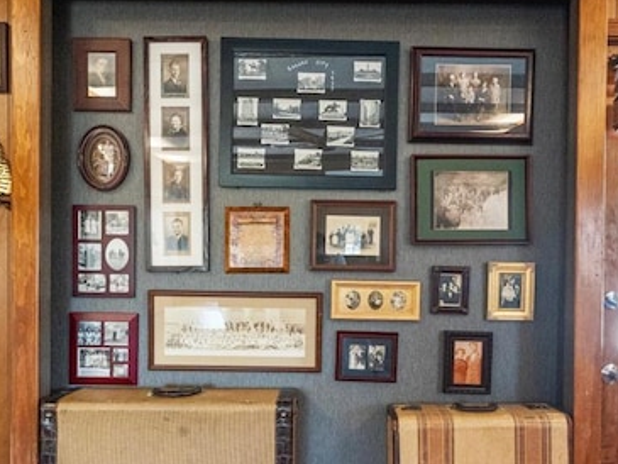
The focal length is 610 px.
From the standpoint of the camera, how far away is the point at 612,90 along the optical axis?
2040mm

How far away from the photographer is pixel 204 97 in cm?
202

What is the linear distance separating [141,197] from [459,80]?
3.64 feet

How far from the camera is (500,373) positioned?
1.96 meters

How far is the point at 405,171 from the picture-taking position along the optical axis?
6.55ft

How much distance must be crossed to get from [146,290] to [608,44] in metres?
1.73

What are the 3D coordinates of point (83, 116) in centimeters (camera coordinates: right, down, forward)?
(-74, -38, 204)

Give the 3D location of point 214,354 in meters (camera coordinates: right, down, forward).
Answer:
(-0.31, 0.41, 1.99)

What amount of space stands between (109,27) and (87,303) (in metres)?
0.91

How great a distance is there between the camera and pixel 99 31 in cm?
205

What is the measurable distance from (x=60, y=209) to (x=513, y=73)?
1549mm

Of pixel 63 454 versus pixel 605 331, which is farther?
pixel 605 331

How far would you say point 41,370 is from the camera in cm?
187

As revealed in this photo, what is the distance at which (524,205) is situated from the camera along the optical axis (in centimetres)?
197

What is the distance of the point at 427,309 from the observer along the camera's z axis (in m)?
1.97

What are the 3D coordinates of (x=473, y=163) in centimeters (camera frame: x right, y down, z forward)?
(54, -22, 198)

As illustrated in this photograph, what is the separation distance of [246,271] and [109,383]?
0.59 metres

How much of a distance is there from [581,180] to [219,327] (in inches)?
48.6

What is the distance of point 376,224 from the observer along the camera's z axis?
1.98 metres
